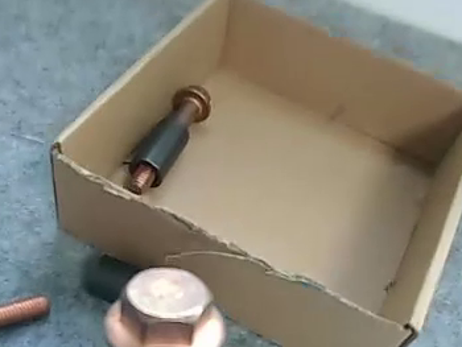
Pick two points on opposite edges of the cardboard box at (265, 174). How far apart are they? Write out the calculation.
Physical span: about 15.6 cm
Endpoints: (94, 102), (448, 252)
Apparent span = sqrt((448 - 94)^2 + (252 - 102)^2) = 384 px
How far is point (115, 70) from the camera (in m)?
0.352
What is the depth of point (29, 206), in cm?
28.2
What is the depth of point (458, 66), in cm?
41.2
